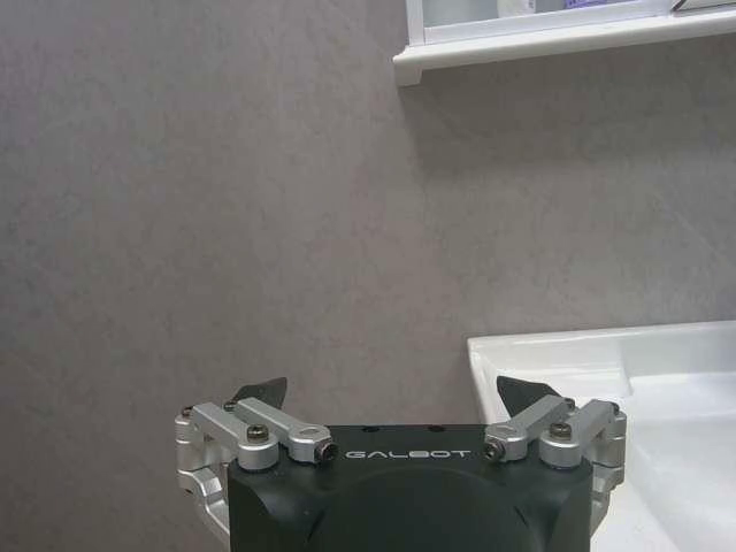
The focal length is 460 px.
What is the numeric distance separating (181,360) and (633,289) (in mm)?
97

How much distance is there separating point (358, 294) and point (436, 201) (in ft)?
0.081

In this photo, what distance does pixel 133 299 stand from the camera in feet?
0.325

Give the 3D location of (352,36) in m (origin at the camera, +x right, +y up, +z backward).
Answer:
(-0.004, 0.046, -0.084)

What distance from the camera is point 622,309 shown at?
0.294 ft

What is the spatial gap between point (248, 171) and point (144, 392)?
57 mm

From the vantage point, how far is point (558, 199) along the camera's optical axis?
8.7 centimetres

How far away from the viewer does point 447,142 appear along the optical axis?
86 millimetres

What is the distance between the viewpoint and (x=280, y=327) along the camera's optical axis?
0.097 metres

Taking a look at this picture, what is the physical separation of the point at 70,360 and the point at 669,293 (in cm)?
13.1

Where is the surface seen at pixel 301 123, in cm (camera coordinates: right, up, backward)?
(-1.4, 3.1, -8.8)

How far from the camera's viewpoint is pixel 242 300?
9.7cm

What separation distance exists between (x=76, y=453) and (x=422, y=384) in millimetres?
87

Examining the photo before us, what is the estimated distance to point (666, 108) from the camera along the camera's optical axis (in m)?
0.082

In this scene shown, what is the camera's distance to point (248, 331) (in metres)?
0.098

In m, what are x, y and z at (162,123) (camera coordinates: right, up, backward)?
(-0.042, 0.032, -0.090)

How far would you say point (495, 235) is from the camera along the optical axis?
89mm

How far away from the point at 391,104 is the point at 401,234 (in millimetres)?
25
